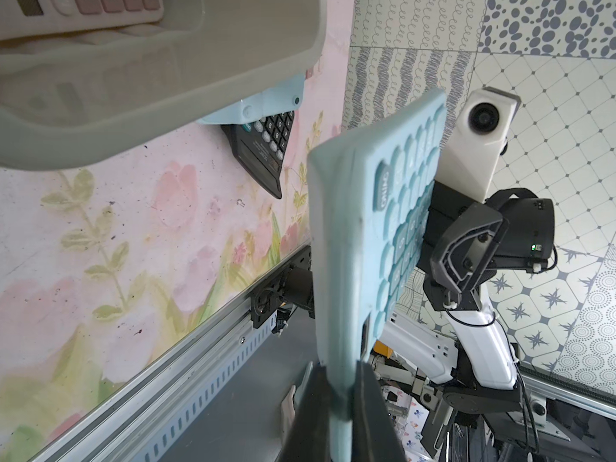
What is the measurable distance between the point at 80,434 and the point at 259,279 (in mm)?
265

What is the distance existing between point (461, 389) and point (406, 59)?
63.2cm

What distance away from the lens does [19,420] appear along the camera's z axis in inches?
9.81

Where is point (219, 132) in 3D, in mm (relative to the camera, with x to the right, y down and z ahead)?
(-100, -108, 351)

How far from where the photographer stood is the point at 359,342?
94 mm

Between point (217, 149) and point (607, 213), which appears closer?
point (217, 149)

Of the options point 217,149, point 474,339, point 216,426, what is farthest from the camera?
point 216,426

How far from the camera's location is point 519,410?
1.325 feet

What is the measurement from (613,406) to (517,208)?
0.748 m

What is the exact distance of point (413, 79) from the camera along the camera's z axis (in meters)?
0.640

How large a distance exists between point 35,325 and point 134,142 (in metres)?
0.205

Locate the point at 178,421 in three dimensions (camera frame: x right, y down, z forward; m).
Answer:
(-0.160, 0.224, 0.402)

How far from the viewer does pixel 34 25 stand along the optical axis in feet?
0.566

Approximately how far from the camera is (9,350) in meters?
0.232

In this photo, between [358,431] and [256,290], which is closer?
[358,431]

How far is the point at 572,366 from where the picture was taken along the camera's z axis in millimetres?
663

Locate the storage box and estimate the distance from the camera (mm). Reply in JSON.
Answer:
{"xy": [130, 115], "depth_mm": 112}

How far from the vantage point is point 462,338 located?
15.67 inches
